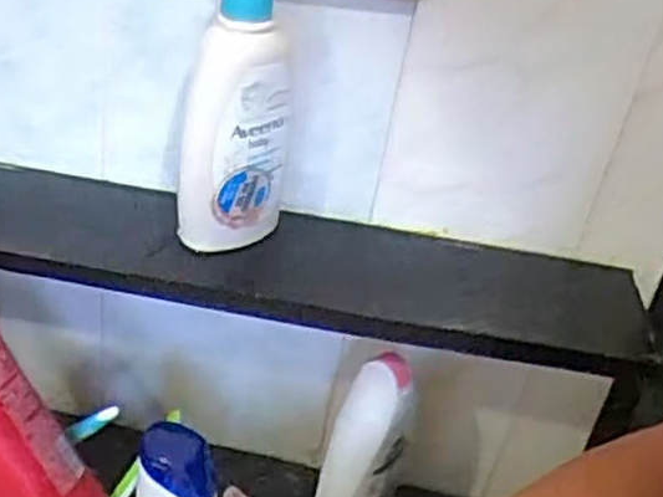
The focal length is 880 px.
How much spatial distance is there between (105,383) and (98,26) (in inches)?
13.19

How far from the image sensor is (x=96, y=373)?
76.1cm

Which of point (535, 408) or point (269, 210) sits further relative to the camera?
point (535, 408)

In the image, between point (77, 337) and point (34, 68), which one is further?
point (77, 337)

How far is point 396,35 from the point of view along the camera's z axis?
0.560 metres

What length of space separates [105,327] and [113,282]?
17.1 cm

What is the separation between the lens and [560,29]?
54.3 cm

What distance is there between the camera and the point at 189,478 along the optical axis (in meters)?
0.585

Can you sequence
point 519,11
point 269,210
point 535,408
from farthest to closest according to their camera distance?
point 535,408, point 269,210, point 519,11

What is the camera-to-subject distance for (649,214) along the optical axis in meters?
0.618

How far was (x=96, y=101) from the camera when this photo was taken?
60.2 centimetres

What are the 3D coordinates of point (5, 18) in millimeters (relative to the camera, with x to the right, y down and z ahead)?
(-222, -158, 576)

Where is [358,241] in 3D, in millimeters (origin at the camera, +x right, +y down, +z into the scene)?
(19, -5, 632)

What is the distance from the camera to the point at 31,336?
29.07 inches

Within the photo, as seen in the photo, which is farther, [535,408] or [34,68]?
[535,408]

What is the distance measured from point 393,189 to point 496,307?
109 mm

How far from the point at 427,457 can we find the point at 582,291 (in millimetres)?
222

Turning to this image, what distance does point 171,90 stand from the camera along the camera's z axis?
594 mm

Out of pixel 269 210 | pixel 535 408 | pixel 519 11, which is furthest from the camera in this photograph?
pixel 535 408

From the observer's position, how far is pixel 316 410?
2.487 feet

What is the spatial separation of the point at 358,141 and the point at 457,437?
0.292 meters

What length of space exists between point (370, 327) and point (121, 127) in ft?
0.740

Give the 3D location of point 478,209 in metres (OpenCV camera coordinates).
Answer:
(0.100, -0.028, 0.625)
